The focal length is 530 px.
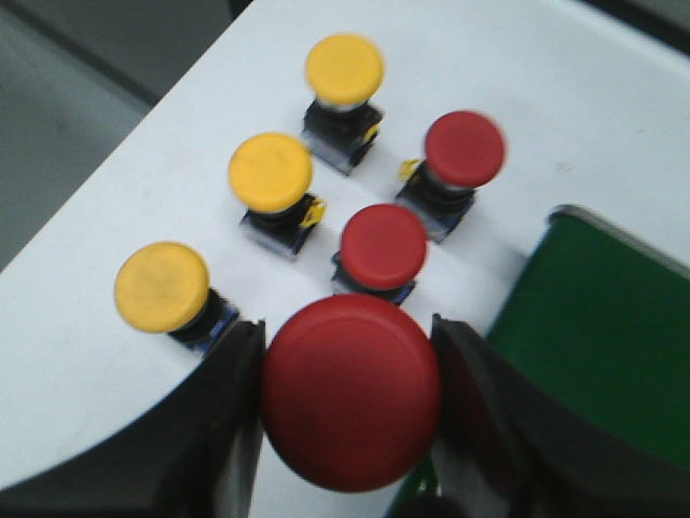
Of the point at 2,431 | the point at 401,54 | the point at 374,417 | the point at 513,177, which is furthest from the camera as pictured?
the point at 401,54

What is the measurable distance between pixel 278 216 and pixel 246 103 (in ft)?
0.382

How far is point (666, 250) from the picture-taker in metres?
0.307

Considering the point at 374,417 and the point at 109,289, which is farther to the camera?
the point at 109,289

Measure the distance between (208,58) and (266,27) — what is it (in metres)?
0.045

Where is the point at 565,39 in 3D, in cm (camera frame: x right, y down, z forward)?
(14.7, -13.1, 35.7)

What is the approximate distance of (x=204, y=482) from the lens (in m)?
0.072

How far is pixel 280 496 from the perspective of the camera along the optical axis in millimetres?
258

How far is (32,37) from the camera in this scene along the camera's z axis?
1.258 metres

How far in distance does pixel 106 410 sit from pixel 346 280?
0.456ft

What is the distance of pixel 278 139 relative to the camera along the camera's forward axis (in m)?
0.240

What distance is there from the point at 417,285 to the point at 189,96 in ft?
0.608

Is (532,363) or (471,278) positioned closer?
(532,363)

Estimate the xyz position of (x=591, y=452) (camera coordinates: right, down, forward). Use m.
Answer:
(0.032, 0.028, 0.069)

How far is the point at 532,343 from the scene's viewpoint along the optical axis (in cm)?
21.7

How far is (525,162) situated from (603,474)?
28.2 centimetres

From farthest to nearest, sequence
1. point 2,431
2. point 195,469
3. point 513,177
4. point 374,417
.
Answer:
point 513,177 > point 2,431 > point 374,417 > point 195,469

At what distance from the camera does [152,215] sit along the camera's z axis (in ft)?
1.009

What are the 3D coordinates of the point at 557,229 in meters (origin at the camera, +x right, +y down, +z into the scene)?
(0.095, -0.003, 0.237)

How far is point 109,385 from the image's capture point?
27.4cm

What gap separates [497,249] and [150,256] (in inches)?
7.40

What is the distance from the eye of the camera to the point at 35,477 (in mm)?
64
